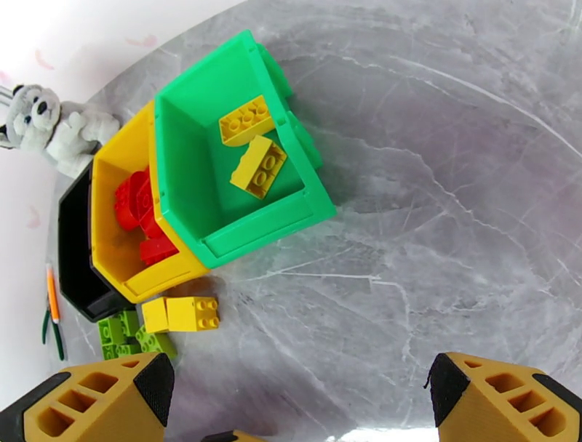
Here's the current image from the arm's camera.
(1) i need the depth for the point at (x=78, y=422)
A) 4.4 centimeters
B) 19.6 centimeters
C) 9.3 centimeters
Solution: A
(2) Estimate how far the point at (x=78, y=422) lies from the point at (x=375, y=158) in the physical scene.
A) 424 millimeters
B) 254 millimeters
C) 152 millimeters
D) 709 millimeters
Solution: B
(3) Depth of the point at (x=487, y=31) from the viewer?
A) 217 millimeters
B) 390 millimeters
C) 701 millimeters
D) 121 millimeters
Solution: A
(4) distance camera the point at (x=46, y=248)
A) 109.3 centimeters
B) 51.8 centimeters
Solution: B
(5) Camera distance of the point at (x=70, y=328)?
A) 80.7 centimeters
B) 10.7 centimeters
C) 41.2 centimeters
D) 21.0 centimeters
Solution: C
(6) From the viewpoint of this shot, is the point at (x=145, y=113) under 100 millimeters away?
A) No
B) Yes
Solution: A
